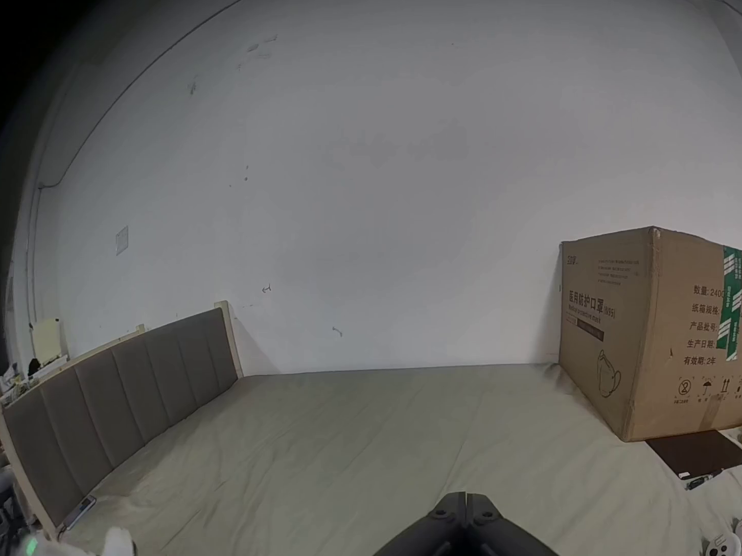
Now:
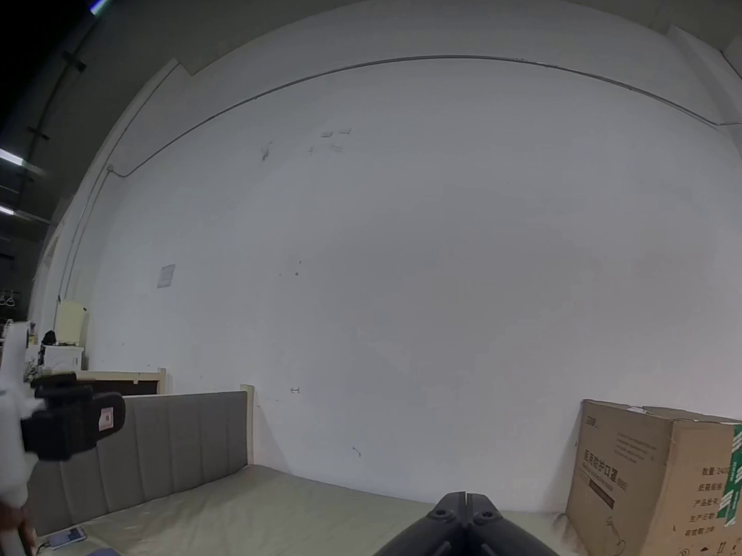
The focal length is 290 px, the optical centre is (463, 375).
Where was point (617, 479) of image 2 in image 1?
[603, 308]
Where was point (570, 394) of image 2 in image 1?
[547, 237]
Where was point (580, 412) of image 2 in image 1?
[559, 255]
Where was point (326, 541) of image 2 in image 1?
[315, 419]
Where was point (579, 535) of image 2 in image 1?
[574, 380]
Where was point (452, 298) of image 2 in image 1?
[408, 157]
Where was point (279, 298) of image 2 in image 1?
[234, 207]
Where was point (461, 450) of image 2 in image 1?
[440, 307]
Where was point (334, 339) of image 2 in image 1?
[295, 226]
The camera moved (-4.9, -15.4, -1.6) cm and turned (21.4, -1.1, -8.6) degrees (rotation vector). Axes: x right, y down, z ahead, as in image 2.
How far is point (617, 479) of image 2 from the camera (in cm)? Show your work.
Same point in image 1: (603, 308)
Lens distortion: too large to triangulate
Estimated depth ~ 75.2 cm
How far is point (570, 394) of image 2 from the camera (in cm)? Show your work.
Same point in image 1: (547, 237)
Lens distortion: too large to triangulate
Estimated depth ~ 115.0 cm
